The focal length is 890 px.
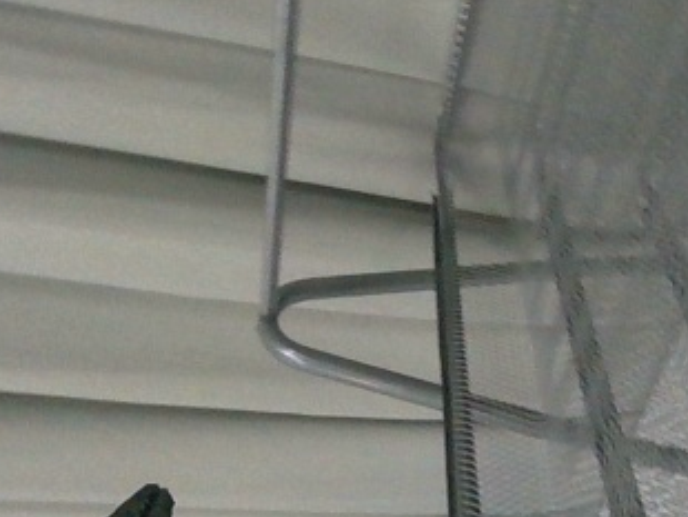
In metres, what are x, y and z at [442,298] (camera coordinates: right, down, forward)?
(0.041, 0.017, 0.364)

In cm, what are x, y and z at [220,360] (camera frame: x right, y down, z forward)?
(-7.4, 6.3, 54.6)

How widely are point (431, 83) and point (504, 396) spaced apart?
18.4 cm

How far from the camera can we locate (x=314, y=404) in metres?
0.566

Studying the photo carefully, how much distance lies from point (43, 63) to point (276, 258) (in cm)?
17.9

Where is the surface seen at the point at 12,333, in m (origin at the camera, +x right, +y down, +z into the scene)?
(-0.190, 0.044, 0.526)

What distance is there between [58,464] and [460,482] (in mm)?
375

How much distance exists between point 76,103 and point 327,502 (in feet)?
1.063

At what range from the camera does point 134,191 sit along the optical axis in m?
0.474

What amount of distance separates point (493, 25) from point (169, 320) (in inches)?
9.87

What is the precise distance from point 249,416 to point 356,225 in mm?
167

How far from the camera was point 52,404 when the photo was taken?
1.855 feet

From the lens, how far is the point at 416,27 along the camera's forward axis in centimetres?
42.7

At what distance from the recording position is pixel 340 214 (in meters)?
0.487

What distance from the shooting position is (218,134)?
0.455m

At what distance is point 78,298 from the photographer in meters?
0.515

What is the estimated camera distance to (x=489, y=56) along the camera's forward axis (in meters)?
0.431

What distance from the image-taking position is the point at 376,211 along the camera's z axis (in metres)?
0.488
